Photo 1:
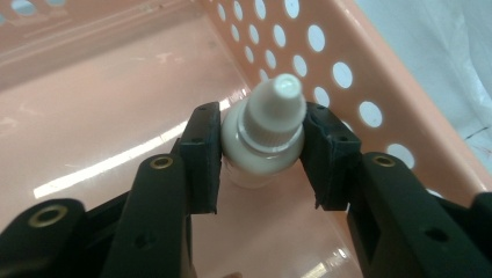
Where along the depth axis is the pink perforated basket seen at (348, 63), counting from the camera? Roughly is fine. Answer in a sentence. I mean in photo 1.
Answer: The z-distance from the camera to the pink perforated basket seen at (348, 63) is 0.08 m.
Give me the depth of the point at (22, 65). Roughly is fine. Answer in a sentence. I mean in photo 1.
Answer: The distance between the lens and the point at (22, 65) is 0.14 m.
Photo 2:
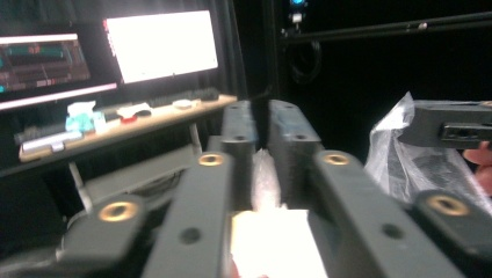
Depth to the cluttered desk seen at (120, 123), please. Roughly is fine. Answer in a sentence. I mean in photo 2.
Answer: The distance from the camera to the cluttered desk seen at (120, 123) is 1.19 m.
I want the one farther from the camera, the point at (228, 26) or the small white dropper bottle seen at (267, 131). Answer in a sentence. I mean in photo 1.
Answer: Between the small white dropper bottle seen at (267, 131) and the point at (228, 26), the one that lies farther from the camera is the point at (228, 26).
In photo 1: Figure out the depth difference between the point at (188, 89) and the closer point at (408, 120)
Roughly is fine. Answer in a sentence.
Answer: The difference in camera distance, the point at (188, 89) minus the point at (408, 120), is 0.08 m.
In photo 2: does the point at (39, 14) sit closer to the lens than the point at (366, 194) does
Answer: no
